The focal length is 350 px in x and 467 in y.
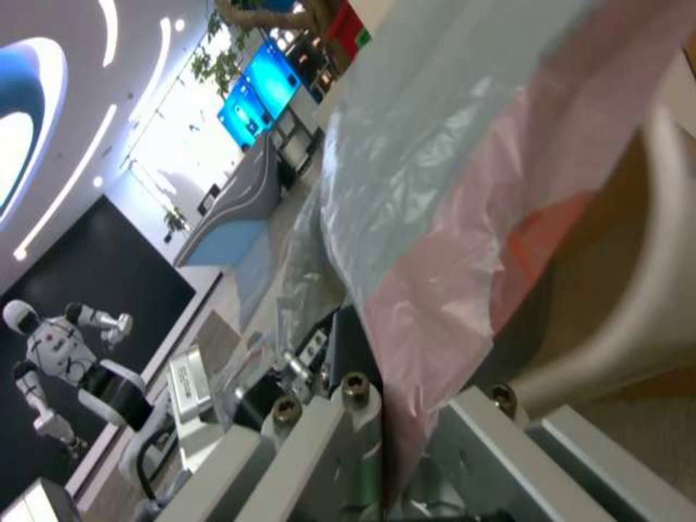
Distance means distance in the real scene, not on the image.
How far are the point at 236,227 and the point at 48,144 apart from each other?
89.43 inches

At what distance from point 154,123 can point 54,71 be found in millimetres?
1634

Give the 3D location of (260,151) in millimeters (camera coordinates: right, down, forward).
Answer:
(-1321, -1272, 5356)

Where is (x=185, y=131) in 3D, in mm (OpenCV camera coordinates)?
(-2459, -1493, 5326)

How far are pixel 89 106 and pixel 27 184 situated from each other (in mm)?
951

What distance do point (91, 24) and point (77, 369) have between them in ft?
10.174

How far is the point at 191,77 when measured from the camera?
5.312 m

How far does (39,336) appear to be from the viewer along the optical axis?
2080 millimetres

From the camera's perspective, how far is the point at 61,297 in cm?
456.0

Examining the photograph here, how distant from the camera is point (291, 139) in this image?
5.678 meters

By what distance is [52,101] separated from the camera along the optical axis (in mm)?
3762

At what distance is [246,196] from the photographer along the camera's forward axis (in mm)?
5211

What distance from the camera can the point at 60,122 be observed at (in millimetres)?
3989

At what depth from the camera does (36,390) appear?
1941 mm

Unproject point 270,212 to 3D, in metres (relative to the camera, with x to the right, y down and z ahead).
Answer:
(-1.196, -0.581, 5.441)

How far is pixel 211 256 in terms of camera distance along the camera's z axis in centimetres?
538.3

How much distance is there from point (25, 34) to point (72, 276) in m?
2.343
